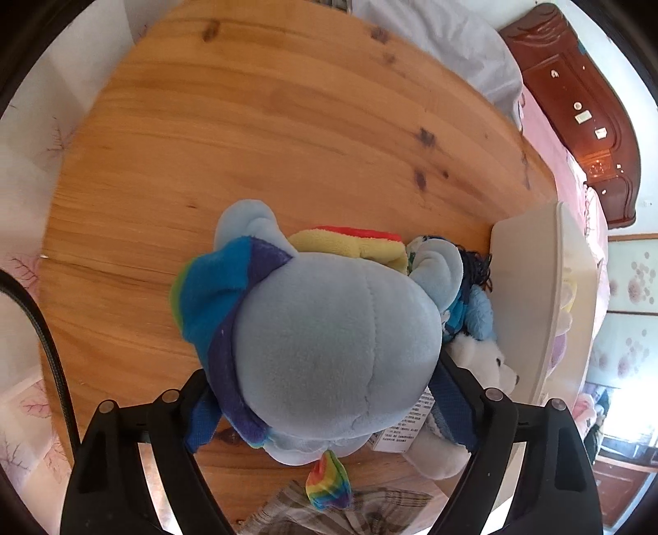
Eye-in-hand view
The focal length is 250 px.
Operator: How far off is the spot at pixel (262, 164) from whoever took this picture (millimetres)? Roughly is fine. Answer in JSON.
Robot: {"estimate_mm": 145}
Operator: Camera-to-spot at pixel (266, 126) range (millimetres)? Roughly is fine. Answer in JSON.
Robot: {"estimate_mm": 145}
Operator: I need to know: is the spot at pixel (212, 269) nearer the camera than the spot at pixel (330, 236) is? Answer in JSON.
Robot: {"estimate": true}
Operator: Measure how far the spot at pixel (372, 400) and the spot at pixel (262, 164) are from each other. (Unit: millimetres) Roughly is fine. Answer in JSON.
Robot: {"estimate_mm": 142}
Operator: In this picture, how far from the camera is the spot at pixel (168, 399) (millimetres)? Roughly is fine. Answer in JSON.
Robot: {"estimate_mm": 65}
Operator: What is the distance between the camera and the spot at pixel (320, 331) (millimetres)? Roughly is fine. Answer in JSON.
Robot: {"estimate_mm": 73}
Operator: What's the depth to the spot at pixel (372, 400) (millimetres)? Roughly is fine. Answer in JSON.
Robot: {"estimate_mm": 75}
